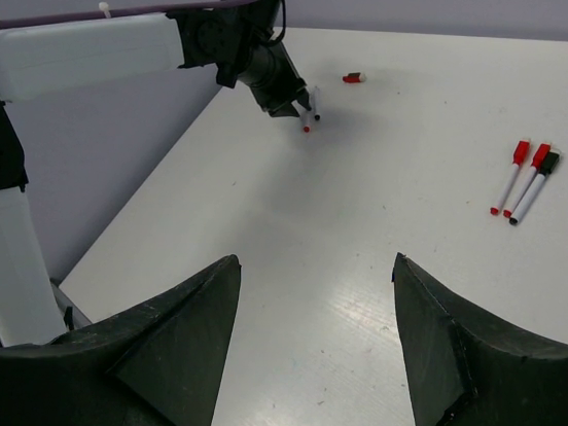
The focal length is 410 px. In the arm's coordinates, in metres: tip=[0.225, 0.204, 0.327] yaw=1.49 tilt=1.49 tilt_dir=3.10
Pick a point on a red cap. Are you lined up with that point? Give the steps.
Red cap: pixel (543, 148)
Where the gripper would land, going straight down: (455, 409)
Error right in the image ≈ 0.153 m
Error up in the image ≈ 0.279 m
Image right, in the arm's axes = (cos(yaw), sin(yaw)) = (cos(1.49), sin(1.49)) = (0.081, 0.997)
Image up, in the arm's axes = (-sin(yaw), cos(yaw)) = (-0.997, 0.081)
Move = error right · image right + error up · image up = 0.153 · (0.081, 0.997) + 0.279 · (-0.997, 0.081) = (-0.266, 0.175) m
Goal = tip + move = (0.225, 0.204) + (-0.266, 0.175) = (-0.041, 0.379) m
Distance to move = √((-0.266)² + 0.175²) = 0.318 m
Lined up (within 0.02 m)? 0.318 ≥ 0.02, so no
